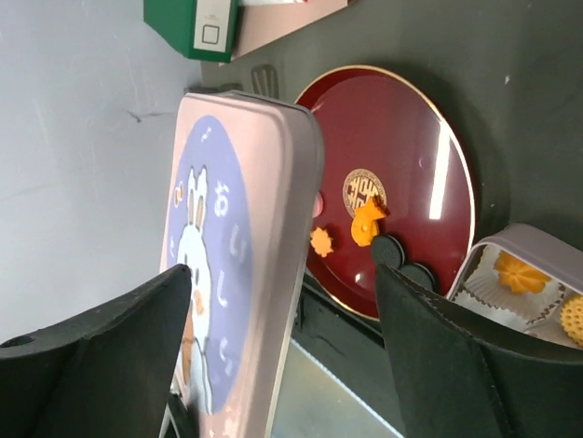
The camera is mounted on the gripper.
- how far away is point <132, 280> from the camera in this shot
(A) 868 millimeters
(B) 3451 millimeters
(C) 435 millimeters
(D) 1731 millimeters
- A
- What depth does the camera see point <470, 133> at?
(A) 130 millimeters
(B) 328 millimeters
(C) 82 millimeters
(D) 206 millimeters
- B
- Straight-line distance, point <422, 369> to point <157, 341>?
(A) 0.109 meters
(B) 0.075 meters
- B
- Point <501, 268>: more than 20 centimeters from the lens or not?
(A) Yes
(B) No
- A
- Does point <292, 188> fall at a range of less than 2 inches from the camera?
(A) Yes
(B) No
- B
